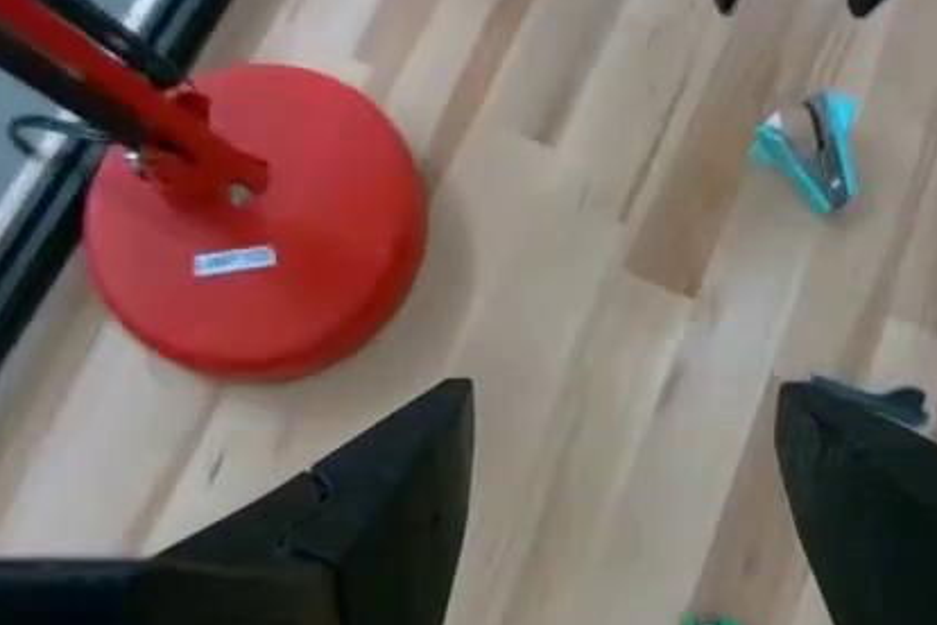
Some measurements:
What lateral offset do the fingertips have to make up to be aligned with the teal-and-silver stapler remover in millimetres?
Right by 115 millimeters.
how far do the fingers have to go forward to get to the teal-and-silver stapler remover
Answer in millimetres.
280 millimeters.
